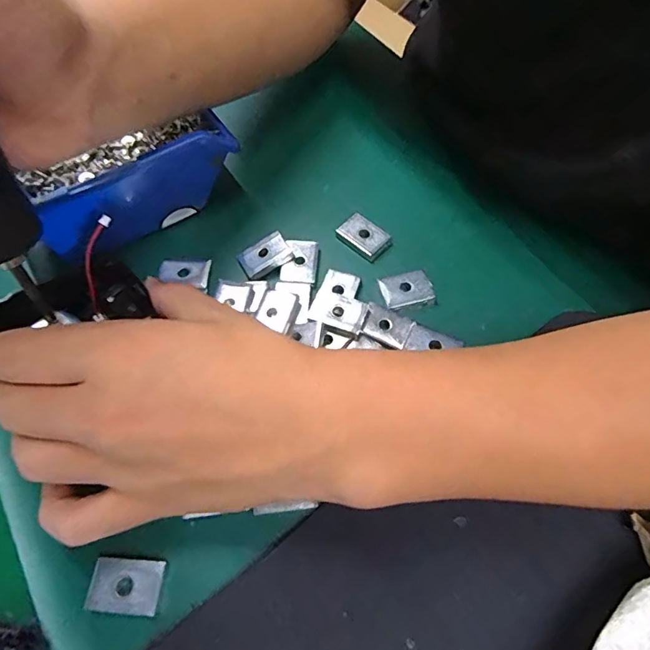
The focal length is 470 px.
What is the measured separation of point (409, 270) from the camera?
265 mm

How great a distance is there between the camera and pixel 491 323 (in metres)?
0.248

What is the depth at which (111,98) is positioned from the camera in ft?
0.595

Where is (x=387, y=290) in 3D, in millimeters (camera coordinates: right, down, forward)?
(34, -19, 254)

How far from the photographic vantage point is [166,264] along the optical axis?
0.871ft

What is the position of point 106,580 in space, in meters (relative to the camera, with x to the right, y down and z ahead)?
(-0.087, 0.102, 0.187)

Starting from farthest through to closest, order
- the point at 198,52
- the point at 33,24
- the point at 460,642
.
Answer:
the point at 198,52 > the point at 460,642 > the point at 33,24

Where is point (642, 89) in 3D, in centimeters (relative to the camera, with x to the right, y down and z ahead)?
(12.2, -9.0, 17.9)

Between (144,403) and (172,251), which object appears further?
(172,251)

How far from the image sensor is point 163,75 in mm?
201

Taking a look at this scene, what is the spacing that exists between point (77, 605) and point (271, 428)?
4.60 inches

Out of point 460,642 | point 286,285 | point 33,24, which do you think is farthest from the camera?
point 286,285

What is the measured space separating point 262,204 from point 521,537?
8.80 inches

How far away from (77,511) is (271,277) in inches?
5.61

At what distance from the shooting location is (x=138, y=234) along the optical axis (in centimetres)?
27.2

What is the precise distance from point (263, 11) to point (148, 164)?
0.104 meters

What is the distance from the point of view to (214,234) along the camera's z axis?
280 mm

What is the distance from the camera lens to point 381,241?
0.270 meters

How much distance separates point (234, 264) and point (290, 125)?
0.124m

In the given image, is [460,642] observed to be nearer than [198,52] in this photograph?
Yes

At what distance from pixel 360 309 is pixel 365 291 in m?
0.020

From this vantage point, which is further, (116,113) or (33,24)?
(116,113)

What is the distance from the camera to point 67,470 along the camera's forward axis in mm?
175
